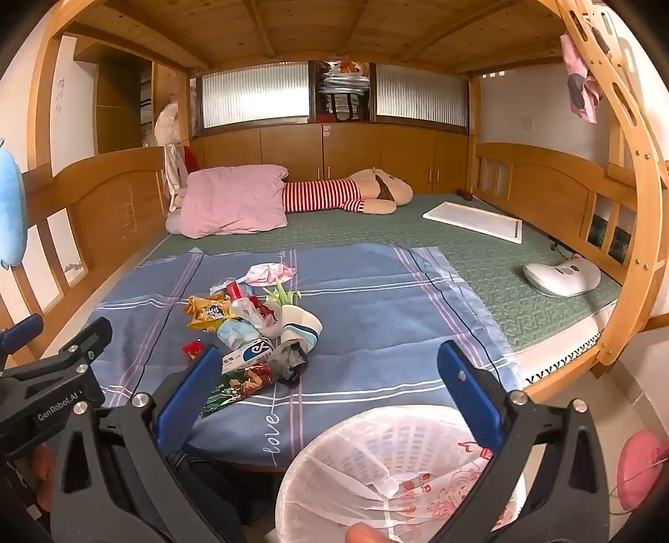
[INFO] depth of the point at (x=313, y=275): 0.720m
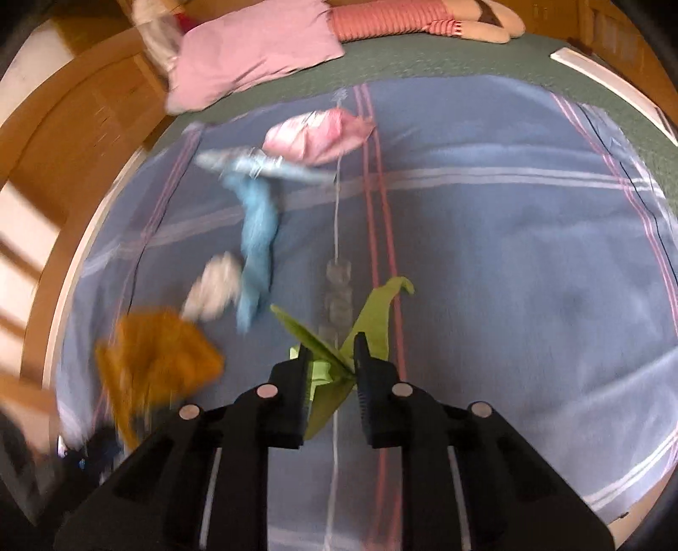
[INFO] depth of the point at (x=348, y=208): 0.235m
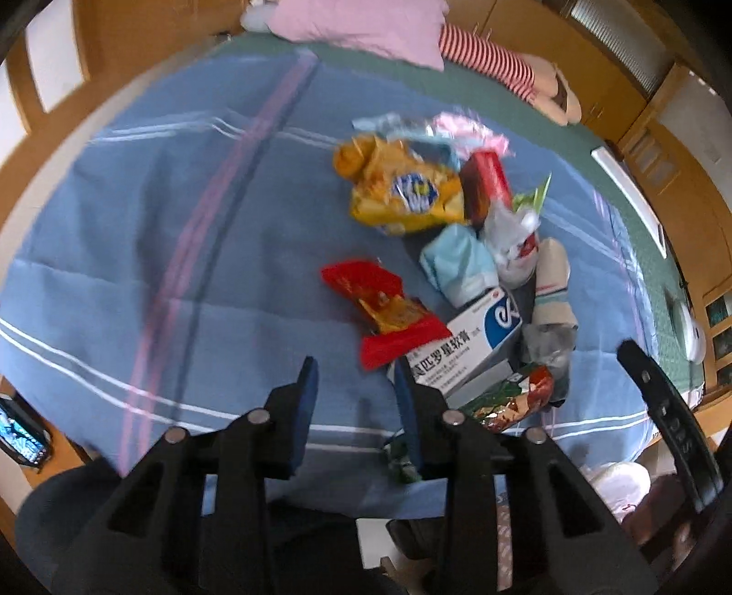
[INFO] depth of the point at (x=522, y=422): 0.203m
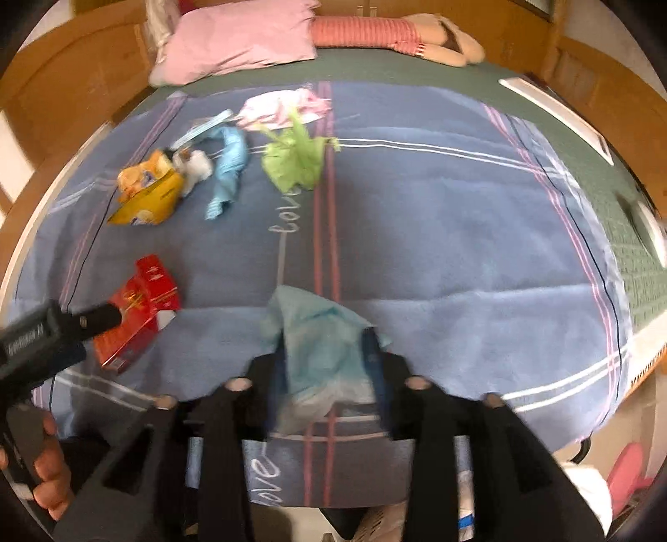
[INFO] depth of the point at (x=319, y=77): 0.468m
